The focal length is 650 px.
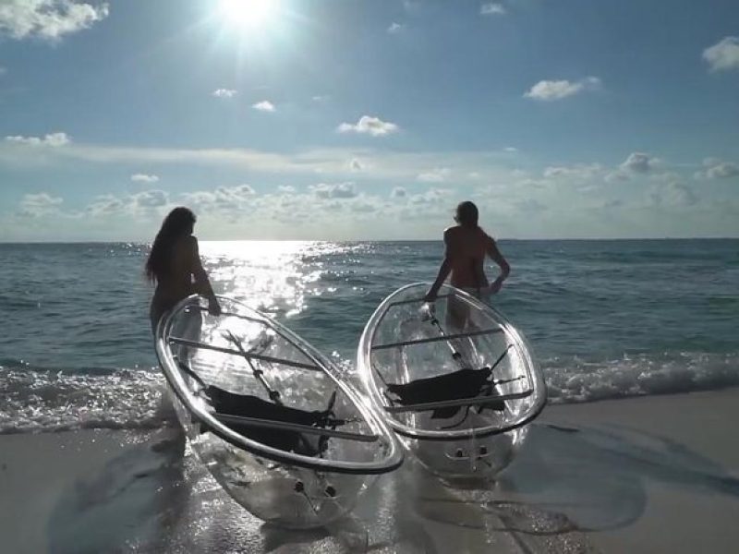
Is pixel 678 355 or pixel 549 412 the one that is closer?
pixel 549 412

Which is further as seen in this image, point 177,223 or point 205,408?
point 177,223

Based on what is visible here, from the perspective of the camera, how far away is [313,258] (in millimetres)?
41594

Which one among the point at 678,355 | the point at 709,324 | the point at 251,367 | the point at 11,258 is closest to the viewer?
the point at 251,367

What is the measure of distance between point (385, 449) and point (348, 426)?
575mm

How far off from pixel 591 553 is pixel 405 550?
2.81ft

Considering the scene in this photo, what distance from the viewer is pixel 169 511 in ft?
11.3

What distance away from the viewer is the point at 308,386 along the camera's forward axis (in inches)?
166

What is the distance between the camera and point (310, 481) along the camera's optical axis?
2.92 metres

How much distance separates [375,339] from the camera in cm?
519

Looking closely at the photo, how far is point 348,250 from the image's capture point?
54.2 m

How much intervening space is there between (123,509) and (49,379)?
3.89 meters

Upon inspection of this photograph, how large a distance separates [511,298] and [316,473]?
1308cm

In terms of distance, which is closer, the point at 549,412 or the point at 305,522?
the point at 305,522

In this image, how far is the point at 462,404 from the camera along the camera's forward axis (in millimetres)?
3539

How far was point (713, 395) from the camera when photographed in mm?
6141

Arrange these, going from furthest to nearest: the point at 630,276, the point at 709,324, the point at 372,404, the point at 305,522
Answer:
the point at 630,276
the point at 709,324
the point at 372,404
the point at 305,522

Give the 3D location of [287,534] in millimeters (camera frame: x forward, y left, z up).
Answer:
(3121, 391, -1229)

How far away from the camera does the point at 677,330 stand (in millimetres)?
10477

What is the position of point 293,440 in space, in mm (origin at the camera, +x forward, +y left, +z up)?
(3154, 368, -792)

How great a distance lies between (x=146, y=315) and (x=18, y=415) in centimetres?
738

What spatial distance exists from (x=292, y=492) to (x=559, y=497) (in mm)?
1590

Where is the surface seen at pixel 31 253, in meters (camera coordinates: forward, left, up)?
(44.88, 23.19, 1.62)
